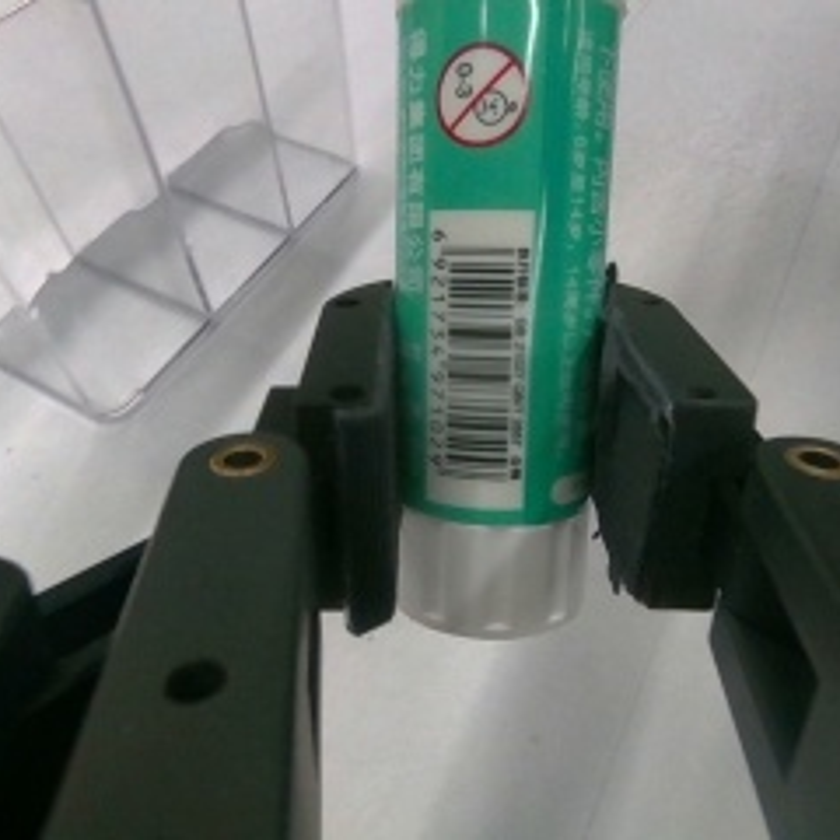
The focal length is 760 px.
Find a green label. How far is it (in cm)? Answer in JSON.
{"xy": [505, 61], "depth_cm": 7.3}
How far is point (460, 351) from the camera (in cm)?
8.0
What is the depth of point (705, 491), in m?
0.073
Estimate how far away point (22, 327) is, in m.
0.180
